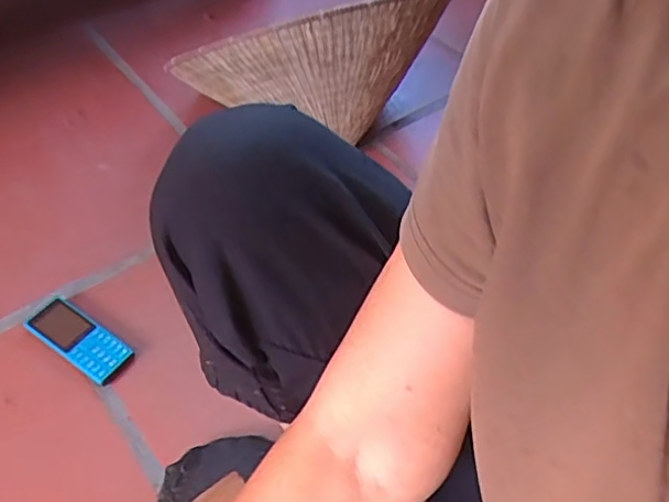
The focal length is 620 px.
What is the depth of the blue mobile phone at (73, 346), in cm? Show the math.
Edges: (41, 307), (120, 370)
Actual span across the view ≈ 11.5 cm
Span in pixels = sqrt((120 - 41)^2 + (370 - 307)^2) = 101 px
Distance from the camera = focal length * actual span / span in pixels = 620 * 11.5 / 101 = 70.6 cm
